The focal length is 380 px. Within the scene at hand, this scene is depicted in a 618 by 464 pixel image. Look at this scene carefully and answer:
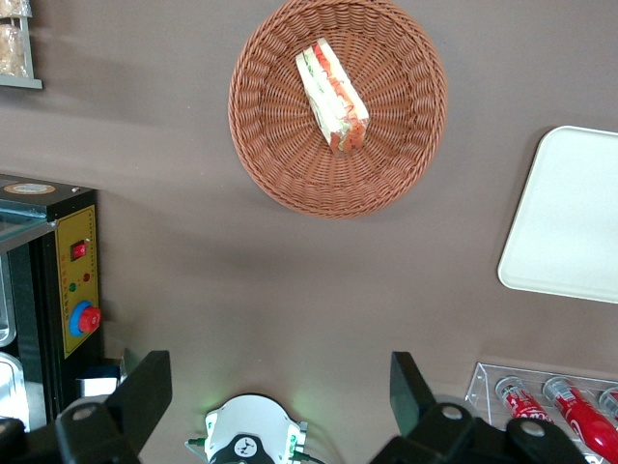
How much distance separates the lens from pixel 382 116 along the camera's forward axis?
0.545 meters

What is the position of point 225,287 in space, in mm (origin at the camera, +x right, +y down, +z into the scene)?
(-151, 88, 657)

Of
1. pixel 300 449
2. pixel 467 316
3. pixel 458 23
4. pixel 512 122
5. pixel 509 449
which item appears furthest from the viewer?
pixel 300 449

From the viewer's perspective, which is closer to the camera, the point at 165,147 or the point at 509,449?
the point at 509,449

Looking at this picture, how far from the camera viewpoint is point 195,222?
619 millimetres

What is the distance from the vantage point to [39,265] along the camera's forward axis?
1.673 ft

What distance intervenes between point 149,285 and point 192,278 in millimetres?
81

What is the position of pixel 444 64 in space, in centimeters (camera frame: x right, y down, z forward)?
(18.9, -24.5, 52.9)

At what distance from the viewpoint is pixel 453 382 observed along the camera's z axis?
0.703m

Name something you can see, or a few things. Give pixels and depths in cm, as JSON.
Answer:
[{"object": "bare brown table", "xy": [290, 280], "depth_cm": 64.7}, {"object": "wrapped sandwich", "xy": [331, 94], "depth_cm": 45.3}, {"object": "round wicker basket", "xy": [270, 146], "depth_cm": 56.1}]

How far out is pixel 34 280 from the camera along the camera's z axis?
0.515m

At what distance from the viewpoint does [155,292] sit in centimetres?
66.4

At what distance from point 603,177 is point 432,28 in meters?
0.347

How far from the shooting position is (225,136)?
1.878 feet

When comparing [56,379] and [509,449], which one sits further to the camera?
[56,379]

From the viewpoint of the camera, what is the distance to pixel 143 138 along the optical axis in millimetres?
578

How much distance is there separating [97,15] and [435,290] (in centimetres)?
66.5

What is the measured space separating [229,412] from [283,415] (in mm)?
101
